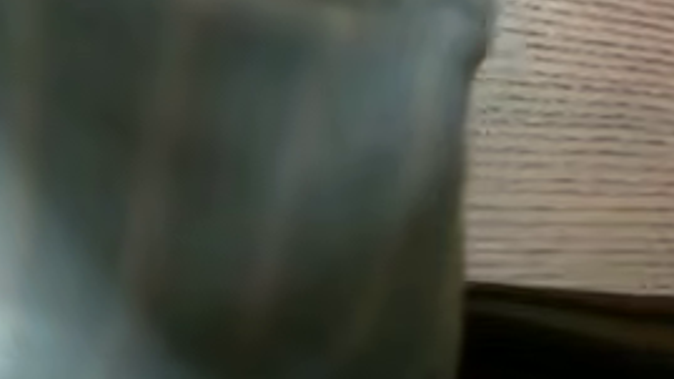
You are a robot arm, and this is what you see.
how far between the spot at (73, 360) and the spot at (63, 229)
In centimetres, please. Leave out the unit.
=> 1.7
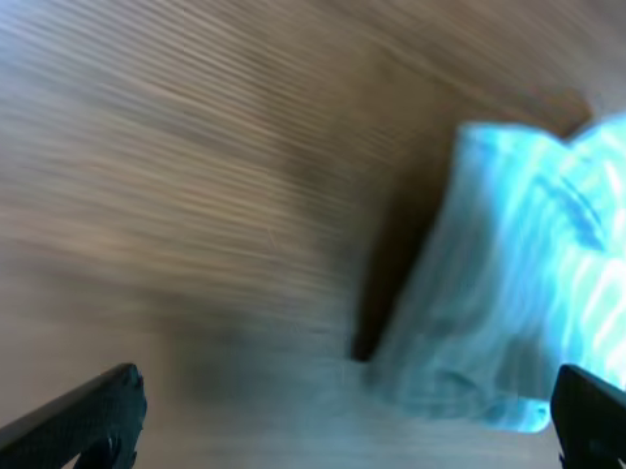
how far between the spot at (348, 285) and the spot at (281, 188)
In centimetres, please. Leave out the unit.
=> 5.0
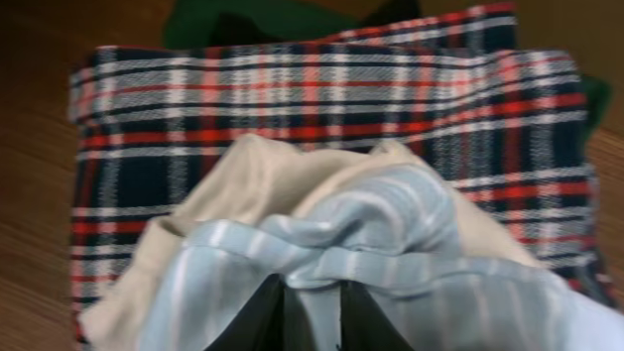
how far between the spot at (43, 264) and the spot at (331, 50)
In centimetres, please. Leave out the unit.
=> 21.5
